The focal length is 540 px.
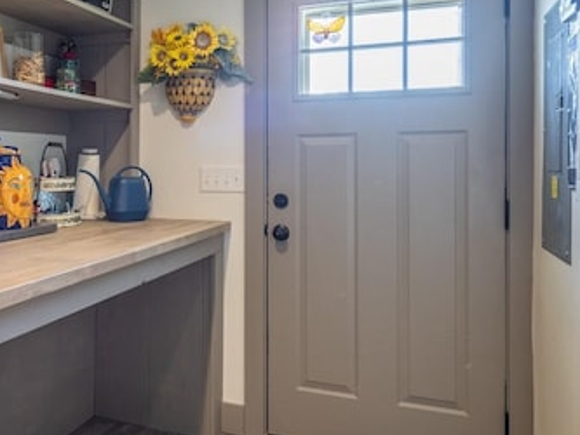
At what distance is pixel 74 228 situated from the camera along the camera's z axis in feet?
6.30

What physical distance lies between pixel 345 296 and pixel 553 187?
0.85 metres

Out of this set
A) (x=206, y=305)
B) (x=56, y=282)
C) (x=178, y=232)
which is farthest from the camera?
(x=206, y=305)

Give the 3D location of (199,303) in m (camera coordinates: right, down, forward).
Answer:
(-0.40, 0.37, 2.30)

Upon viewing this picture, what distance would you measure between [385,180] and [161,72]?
1034 millimetres

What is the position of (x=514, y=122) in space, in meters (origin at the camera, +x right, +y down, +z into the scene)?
(0.79, -0.35, 2.06)

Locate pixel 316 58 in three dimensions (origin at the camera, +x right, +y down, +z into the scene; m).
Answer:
(0.10, -0.66, 2.22)

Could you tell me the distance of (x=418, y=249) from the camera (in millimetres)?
2173

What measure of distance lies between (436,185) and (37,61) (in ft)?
5.28

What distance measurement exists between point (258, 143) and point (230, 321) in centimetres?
78

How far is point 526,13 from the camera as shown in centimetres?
201

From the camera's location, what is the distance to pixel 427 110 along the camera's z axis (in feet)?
6.96

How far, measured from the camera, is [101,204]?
2223 mm

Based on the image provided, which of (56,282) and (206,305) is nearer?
(56,282)

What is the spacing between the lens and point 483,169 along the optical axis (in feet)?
6.93

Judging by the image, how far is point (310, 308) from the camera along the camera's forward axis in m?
2.27

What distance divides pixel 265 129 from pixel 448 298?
97 cm

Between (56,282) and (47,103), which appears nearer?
(56,282)

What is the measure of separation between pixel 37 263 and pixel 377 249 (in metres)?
1.35

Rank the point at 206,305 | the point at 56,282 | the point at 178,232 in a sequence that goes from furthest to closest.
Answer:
the point at 206,305, the point at 178,232, the point at 56,282

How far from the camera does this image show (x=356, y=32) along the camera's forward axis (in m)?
2.17

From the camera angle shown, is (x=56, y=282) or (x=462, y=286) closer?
(x=56, y=282)

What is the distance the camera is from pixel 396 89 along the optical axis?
214 cm
